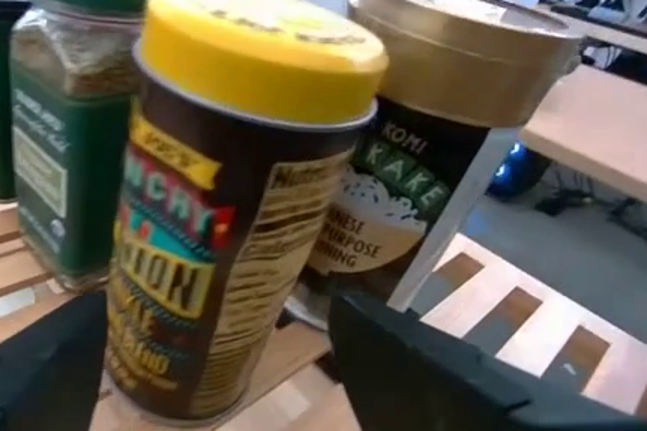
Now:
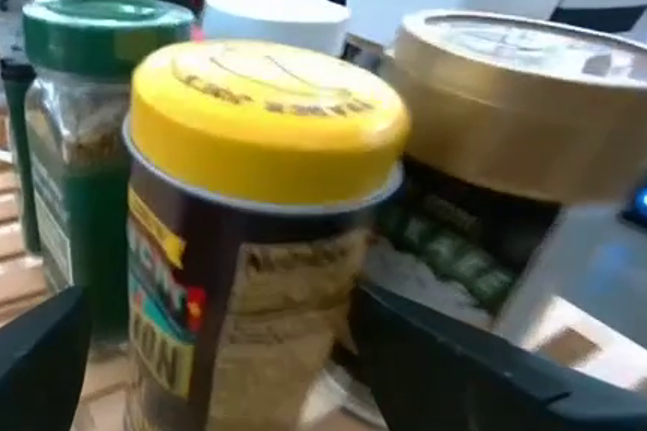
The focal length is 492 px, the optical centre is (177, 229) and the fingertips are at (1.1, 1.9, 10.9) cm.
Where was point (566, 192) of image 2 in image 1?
[492, 119]
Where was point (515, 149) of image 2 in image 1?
[458, 83]
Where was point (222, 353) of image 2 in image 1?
[236, 270]
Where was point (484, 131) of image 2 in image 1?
[434, 67]
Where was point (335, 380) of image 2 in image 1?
[294, 295]
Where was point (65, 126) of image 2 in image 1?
[67, 58]
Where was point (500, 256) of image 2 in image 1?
[439, 172]
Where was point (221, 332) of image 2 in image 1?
[241, 249]
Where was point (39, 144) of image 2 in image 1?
[29, 79]
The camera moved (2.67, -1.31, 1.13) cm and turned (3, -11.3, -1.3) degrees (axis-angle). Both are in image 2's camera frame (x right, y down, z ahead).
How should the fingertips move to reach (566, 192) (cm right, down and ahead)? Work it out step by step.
In image 1: (492, 119)
Lens distortion: small
Corrected for the turn = (492, 119) rotated by (-3, 11.3, 1.3) degrees = (649, 139)
Disparity in x = 649 - 566 = 83 px
Pixels from centre = 649 - 177 = 472 px
Depth = (focal length * move right - pixels from centre * move ahead) / disparity = (492 * 2.67 - 472 * 1.13) / 83 = (1313.64 - 533.36) / 83 = 780.28 / 83 = 9.4 cm
Right of the camera = (x - centre x) * depth / focal length = (566 - 177) * 9.4 / 492 = 7.4 cm
Down from the camera = (y - centre y) * depth / focal length = (192 - 229) * 9.4 / 492 = -0.7 cm
From the fingertips = (right, down, depth) - fingertips = (7.4, -0.7, 9.4) - (1.1, 1.9, 10.9) = (6.3, -2.6, -1.5) cm
Would the fingertips close on that exact spot? no
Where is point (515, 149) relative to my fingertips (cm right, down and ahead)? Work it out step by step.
In image 1: (458, 83)
Lens distortion: small
Corrected for the turn = (458, 83) rotated by (-3, 11.3, 1.3) degrees = (603, 99)
Disparity in x = 603 - 515 = 88 px
Pixels from centre = 603 - 177 = 426 px
Depth = (focal length * move right - pixels from centre * move ahead) / disparity = (492 * 2.67 - 426 * 1.13) / 88 = (1313.64 - 481.38) / 88 = 832.26 / 88 = 9.5 cm
Right of the camera = (x - centre x) * depth / focal length = (515 - 177) * 9.5 / 492 = 6.5 cm
Down from the camera = (y - centre y) * depth / focal length = (149 - 229) * 9.5 / 492 = -1.5 cm
From the fingertips = (right, down, depth) - fingertips = (6.5, -1.5, 9.5) - (1.1, 1.9, 10.9) = (5.4, -3.4, -1.4) cm
Would the fingertips close on that exact spot? no
